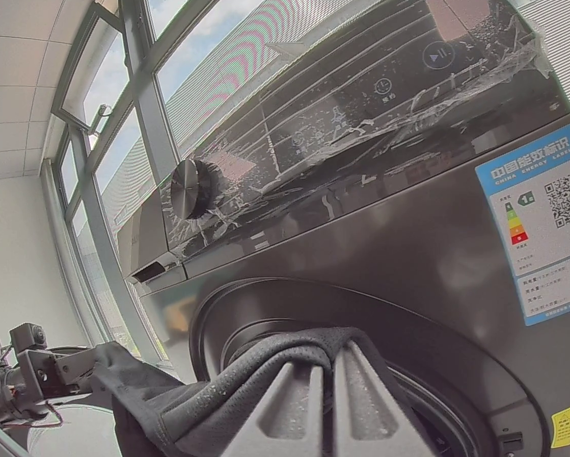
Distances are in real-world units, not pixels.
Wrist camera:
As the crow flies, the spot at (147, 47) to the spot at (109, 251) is 1.83 m.
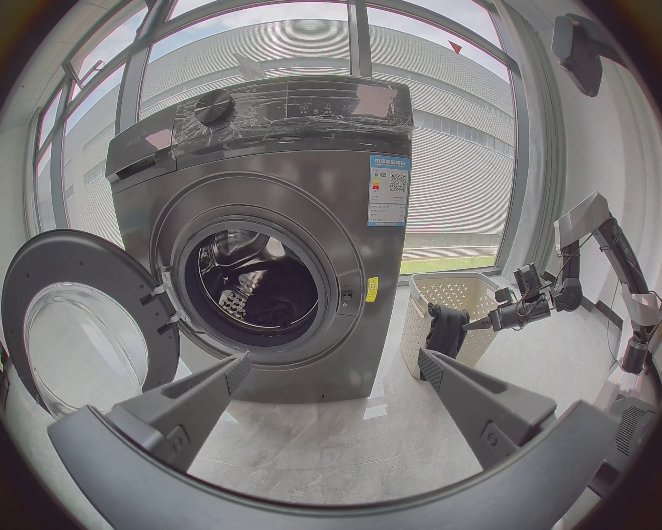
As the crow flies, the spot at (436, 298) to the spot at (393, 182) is 0.63 m.
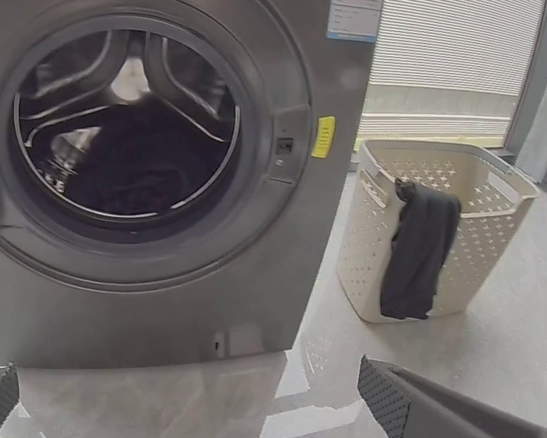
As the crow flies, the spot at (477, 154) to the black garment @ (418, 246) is 0.43 m.
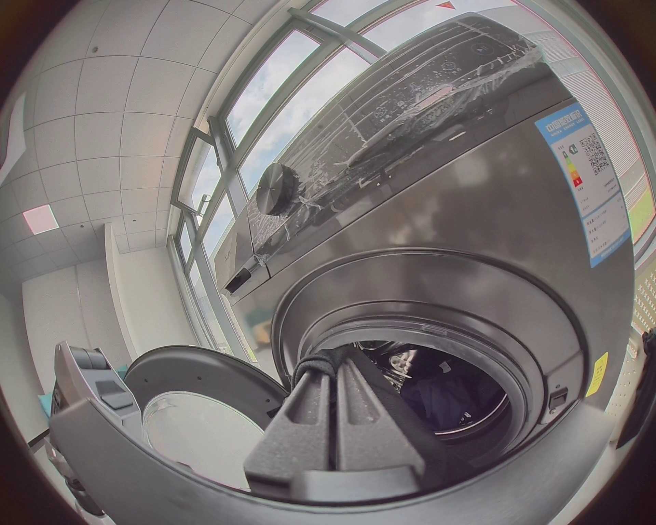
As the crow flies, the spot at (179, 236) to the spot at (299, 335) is 4.18 m.
